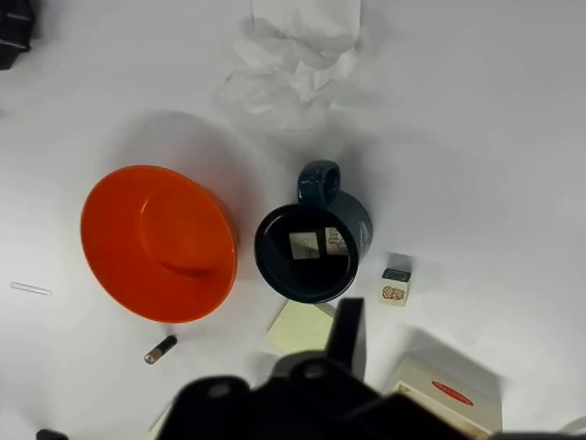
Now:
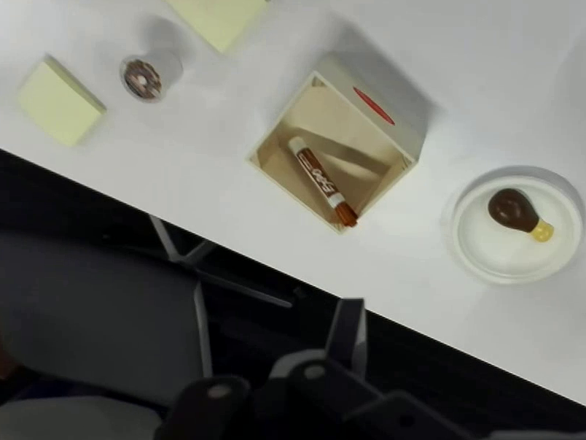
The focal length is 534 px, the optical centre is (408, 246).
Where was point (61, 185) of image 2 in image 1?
out of view
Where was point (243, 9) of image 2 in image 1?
hidden
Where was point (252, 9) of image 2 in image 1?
hidden
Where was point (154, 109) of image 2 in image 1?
hidden
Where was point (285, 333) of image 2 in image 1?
out of view
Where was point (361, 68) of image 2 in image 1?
[433, 359]
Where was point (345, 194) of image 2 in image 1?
out of view
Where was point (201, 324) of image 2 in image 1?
out of view
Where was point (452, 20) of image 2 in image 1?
[503, 310]
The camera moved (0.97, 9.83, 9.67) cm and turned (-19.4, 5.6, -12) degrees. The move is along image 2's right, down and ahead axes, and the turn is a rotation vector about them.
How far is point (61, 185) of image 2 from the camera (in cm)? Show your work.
Same point in image 1: out of view, so can't triangulate
Estimated depth ≈ 162.6 cm
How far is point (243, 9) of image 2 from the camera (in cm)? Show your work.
Same point in image 1: hidden, so can't triangulate
Estimated depth ≈ 52.4 cm
